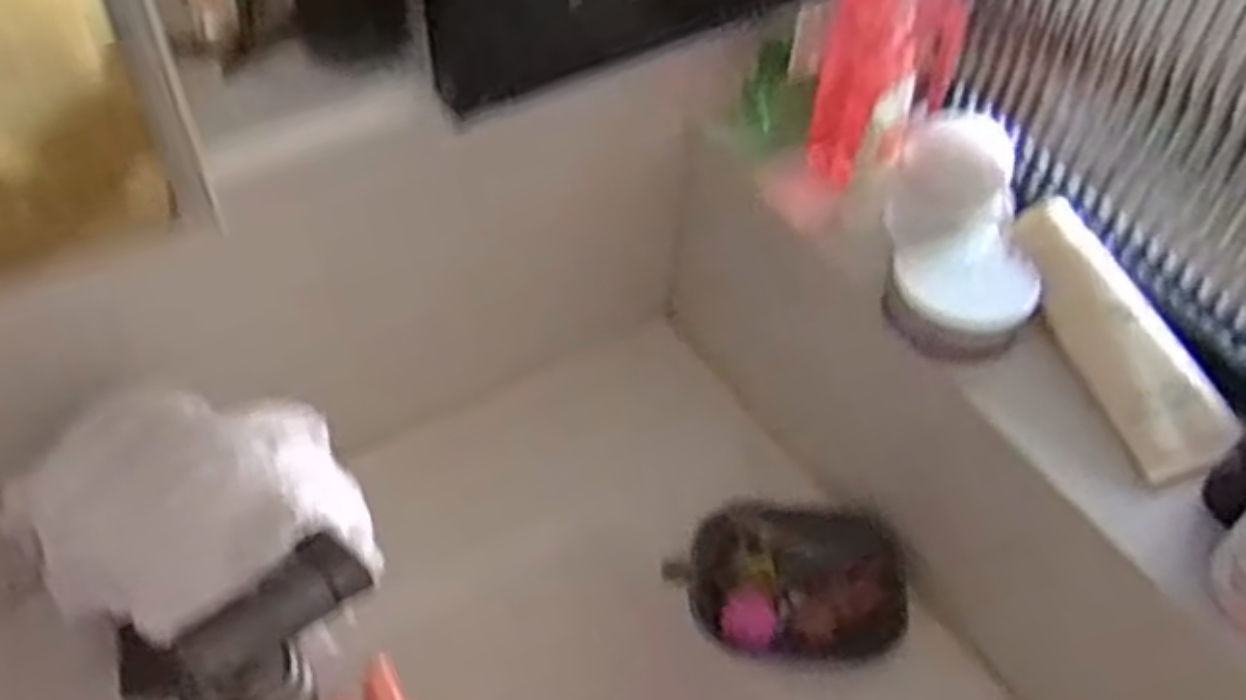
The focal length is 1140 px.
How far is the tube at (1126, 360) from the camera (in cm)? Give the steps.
Opposite edges: (1030, 205), (1209, 473)
Real size ≈ 16.4 cm
Size in pixels = √((1209 - 1030)² + (473 - 205)²) = 322 px
Depth = focal length × real size / size in pixels = 1140 × 16.4 / 322 = 58.1 cm
